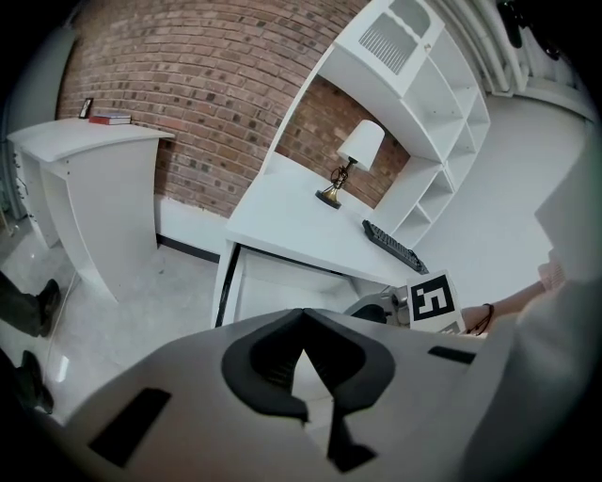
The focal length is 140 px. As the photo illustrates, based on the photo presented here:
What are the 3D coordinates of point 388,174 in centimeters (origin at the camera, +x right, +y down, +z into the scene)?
(58.7, -44.1, 81.3)

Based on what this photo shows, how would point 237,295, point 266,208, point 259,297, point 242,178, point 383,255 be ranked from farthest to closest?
point 242,178, point 383,255, point 259,297, point 266,208, point 237,295

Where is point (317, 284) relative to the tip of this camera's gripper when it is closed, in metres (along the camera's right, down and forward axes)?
(0.040, 0.078, 0.299)

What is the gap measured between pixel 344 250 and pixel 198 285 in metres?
0.94

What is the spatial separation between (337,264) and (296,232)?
87 mm

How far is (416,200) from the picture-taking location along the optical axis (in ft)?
1.98

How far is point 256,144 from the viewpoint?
627mm

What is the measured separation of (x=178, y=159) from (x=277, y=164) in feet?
1.88

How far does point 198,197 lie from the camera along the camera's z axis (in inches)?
28.51

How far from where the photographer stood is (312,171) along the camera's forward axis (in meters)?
0.69

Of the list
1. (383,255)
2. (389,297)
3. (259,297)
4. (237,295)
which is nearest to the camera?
(389,297)

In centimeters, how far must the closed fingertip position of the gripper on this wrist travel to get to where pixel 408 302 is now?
14.0

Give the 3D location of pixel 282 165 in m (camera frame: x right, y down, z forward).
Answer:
(-0.089, -0.362, 0.633)

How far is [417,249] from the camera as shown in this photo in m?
1.05

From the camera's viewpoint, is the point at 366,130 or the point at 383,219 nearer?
the point at 366,130

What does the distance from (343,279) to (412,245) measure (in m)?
0.72

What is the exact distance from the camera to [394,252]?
0.49 metres

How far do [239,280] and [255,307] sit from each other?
0.10 meters

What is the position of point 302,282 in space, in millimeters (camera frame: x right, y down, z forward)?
(3, 122, 398)

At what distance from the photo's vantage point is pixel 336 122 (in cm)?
60.6

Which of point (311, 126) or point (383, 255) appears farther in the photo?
point (311, 126)

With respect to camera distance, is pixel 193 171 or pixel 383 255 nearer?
pixel 383 255

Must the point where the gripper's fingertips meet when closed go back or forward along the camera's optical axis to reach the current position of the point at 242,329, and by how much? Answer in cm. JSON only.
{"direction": "back", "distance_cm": 4.0}

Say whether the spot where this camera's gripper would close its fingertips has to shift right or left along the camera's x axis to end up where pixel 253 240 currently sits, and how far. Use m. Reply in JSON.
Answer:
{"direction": "left", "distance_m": 0.070}

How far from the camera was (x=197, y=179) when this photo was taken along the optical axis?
664 millimetres

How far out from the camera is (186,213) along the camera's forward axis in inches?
29.58
